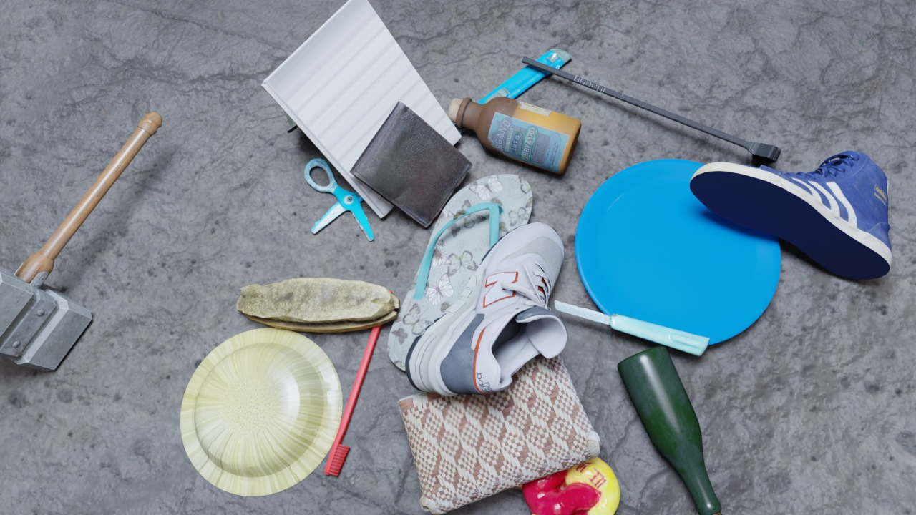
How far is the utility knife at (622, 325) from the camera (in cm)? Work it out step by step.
Edge pixels: (555, 308), (707, 348)
True size parallel to the image plane ≈ 16.7 cm
Apparent size = sqrt((707 - 555)^2 + (348 - 308)^2) = 157 px
Focal length ≈ 660 px
Distance = focal length * true size / apparent size = 660 * 16.7 / 157 = 70.2 cm
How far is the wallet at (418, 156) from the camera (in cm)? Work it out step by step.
Edge pixels: (373, 136), (451, 194)
True size parallel to the image plane ≈ 11.3 cm
Apparent size = sqrt((451 - 373)^2 + (194 - 136)^2) = 97 px
Distance = focal length * true size / apparent size = 660 * 11.3 / 97 = 76.9 cm
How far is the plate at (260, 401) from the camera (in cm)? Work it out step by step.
Edge pixels: (260, 328), (260, 496)
True size parallel to the image plane ≈ 18.4 cm
Apparent size = 496 - 328 = 168 px
Distance = focal length * true size / apparent size = 660 * 18.4 / 168 = 72.3 cm
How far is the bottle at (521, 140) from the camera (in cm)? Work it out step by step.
Edge pixels: (448, 108), (575, 148)
True size parallel to the image plane ≈ 16.0 cm
Apparent size = sqrt((575 - 448)^2 + (148 - 108)^2) = 133 px
Distance = focal length * true size / apparent size = 660 * 16.0 / 133 = 79.4 cm
